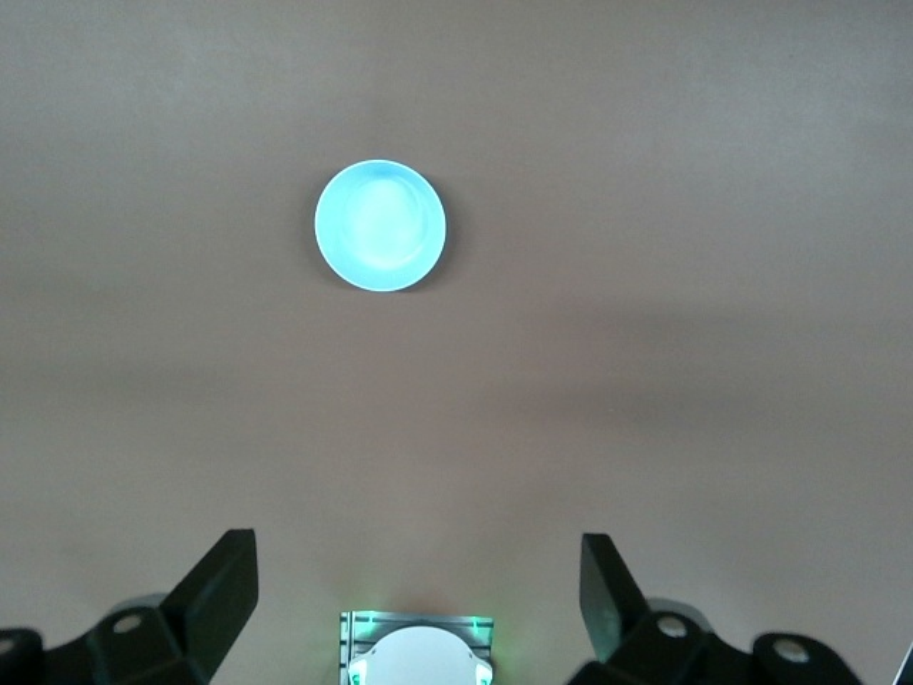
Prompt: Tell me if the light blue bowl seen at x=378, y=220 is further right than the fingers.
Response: nope

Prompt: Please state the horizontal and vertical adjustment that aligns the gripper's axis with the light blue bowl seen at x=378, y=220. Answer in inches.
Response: left 2.6, then up 5.4

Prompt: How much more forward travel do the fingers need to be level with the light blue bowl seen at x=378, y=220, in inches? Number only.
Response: 15.9

